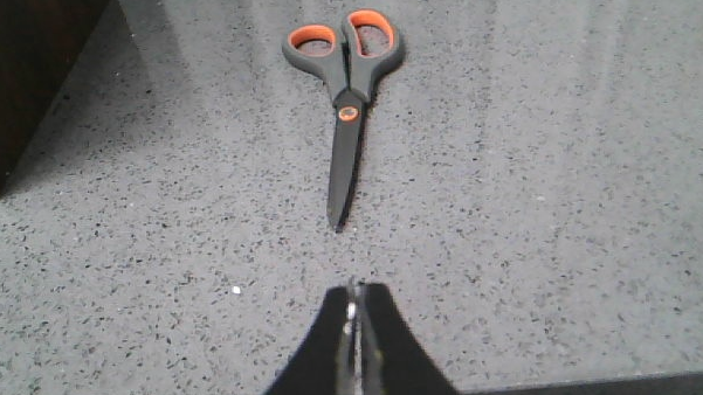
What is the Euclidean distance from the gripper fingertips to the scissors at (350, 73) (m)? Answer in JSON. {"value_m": 0.253}
